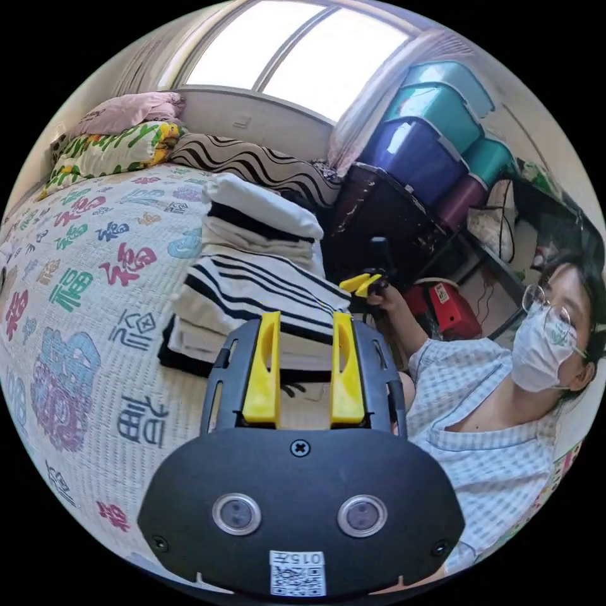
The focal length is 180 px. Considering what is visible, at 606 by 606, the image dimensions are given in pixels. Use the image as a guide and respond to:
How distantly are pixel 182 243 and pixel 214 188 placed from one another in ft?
0.516

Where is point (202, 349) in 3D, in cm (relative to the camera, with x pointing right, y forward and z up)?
(-12.9, 19.3, -5.1)

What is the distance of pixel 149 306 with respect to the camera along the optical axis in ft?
0.739

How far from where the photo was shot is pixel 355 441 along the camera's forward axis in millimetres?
46

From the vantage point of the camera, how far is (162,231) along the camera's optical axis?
1.077ft

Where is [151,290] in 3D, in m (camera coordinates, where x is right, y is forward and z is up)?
(-0.276, 0.241, 0.032)

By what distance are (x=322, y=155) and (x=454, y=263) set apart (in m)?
1.143

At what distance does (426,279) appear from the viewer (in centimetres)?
88.5

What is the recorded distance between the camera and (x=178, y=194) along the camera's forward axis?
1.500 ft

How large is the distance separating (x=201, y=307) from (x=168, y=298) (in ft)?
0.462

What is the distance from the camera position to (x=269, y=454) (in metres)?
0.042

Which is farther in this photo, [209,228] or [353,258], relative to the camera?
[353,258]

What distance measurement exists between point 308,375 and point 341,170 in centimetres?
115.7

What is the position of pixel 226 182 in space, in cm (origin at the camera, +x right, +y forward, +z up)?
(-13.7, 24.1, 21.4)

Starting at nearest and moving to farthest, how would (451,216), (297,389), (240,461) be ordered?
(240,461) → (297,389) → (451,216)

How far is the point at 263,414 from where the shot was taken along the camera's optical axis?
60mm

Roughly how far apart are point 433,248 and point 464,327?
1.518 ft

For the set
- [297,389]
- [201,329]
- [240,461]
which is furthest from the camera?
[297,389]

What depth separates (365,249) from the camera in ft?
2.887

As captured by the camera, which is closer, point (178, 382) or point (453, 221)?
point (178, 382)

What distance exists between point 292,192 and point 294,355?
3.119ft

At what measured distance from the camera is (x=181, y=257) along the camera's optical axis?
31.5 cm

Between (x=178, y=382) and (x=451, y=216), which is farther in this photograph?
(x=451, y=216)
